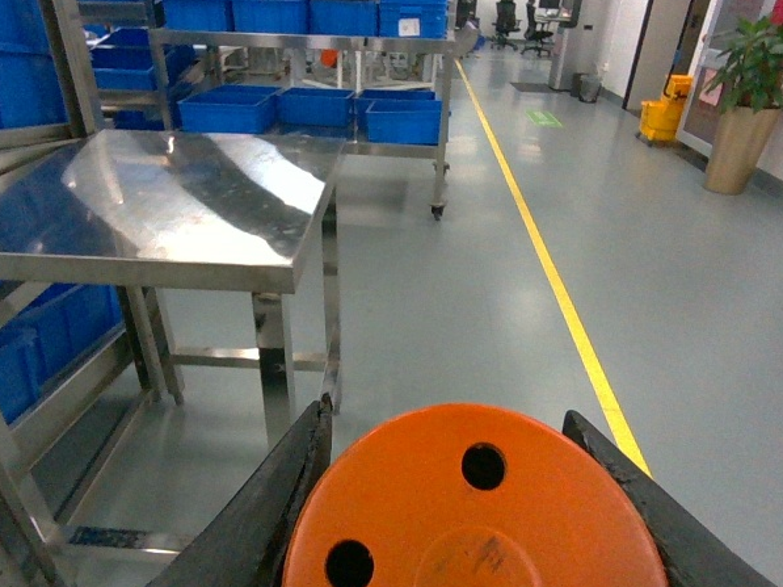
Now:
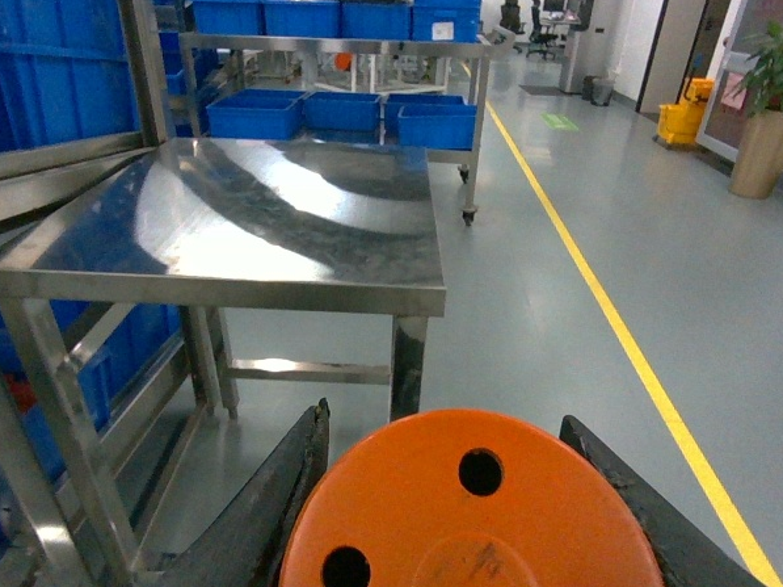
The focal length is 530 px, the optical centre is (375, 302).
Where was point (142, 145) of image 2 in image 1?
[70, 136]
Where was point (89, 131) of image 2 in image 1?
[11, 122]
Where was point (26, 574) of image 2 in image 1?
out of view
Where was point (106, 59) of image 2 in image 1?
[32, 53]
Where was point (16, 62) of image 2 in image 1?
out of view
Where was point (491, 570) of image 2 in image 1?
on the gripper
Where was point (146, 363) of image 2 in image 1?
[86, 349]
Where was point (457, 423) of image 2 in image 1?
on the gripper
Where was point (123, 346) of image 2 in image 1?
[59, 331]
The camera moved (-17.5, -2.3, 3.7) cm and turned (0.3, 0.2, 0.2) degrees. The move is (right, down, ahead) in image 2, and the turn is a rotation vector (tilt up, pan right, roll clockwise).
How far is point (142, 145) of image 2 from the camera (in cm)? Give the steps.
In image 1: (70, 136)
Lens distortion: small
Without the rotation = (70, 136) rotated by (-0.3, -0.2, -0.2) degrees = (67, 140)
Parallax in x = 67 - 142 = -75 px
Pixels from centre = 67 - 375 = -308 px
Depth = (focal length × move right - pixels from centre × move ahead) / parallax = (530 × (-17.5) - (-308) × 3.7) / (-75) = (-9275 - (-1139.6)) / (-75) = -8135.4 / (-75) = 108.5 cm
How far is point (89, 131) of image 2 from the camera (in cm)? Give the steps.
In image 1: (11, 122)
Lens distortion: small
Without the rotation = (11, 122) rotated by (-0.3, -0.2, -0.2) degrees = (8, 126)
Parallax in x = 8 - 89 = -81 px
Pixels from centre = 8 - 375 = -367 px
Depth = (focal length × move right - pixels from centre × move ahead) / parallax = (530 × (-17.5) - (-367) × 3.7) / (-81) = (-9275 - (-1357.9)) / (-81) = -7917.1 / (-81) = 97.7 cm
